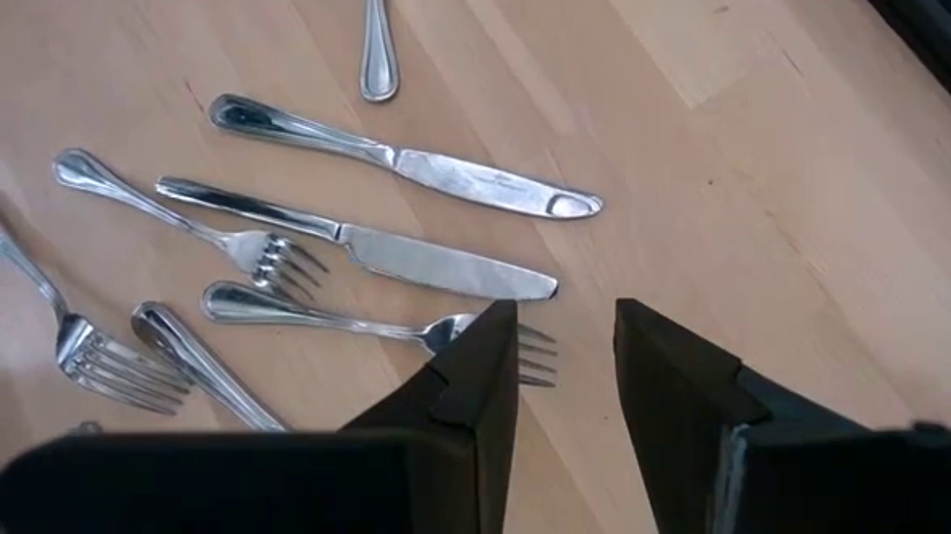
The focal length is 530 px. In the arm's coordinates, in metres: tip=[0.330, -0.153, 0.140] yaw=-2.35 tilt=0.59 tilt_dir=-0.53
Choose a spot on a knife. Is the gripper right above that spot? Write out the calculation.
Knife: pixel (476, 183)
Going straight down, the gripper lands at: (589, 341)
Gap right in the picture: about -0.053 m
Gap up in the picture: about 0.077 m
Picture right, in the arm's axes = (cos(yaw), sin(yaw)) = (cos(-2.35), sin(-2.35)) = (-0.703, -0.711)
Picture up, in the arm's axes = (-sin(yaw), cos(yaw)) = (0.711, -0.703)
Move = gap right * picture right + gap up * picture up = -0.053 * (-0.703, -0.711) + 0.077 * (0.711, -0.703) = (0.092, -0.016) m
New position = tip + move = (0.330, -0.153) + (0.092, -0.016) = (0.422, -0.169) m
Distance to move = sqrt(0.092^2 + (-0.016)^2) = 0.093 m
Lined up (within 0.02 m)? 0.093 >= 0.02, so no
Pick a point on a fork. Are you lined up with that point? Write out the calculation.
Fork: pixel (261, 251)
Going straight down, the gripper lands at: (589, 341)
Gap right in the picture: about -0.168 m
Gap up in the picture: about 0.046 m
Picture right, in the arm's axes = (cos(yaw), sin(yaw)) = (cos(-2.35), sin(-2.35)) = (-0.703, -0.711)
Picture up, in the arm's axes = (-sin(yaw), cos(yaw)) = (0.711, -0.703)
Move = gap right * picture right + gap up * picture up = -0.168 * (-0.703, -0.711) + 0.046 * (0.711, -0.703) = (0.151, 0.087) m
New position = tip + move = (0.330, -0.153) + (0.151, 0.087) = (0.481, -0.066) m
Distance to move = sqrt(0.151^2 + 0.087^2) = 0.174 m
Lined up (within 0.02 m)? 0.174 >= 0.02, so no
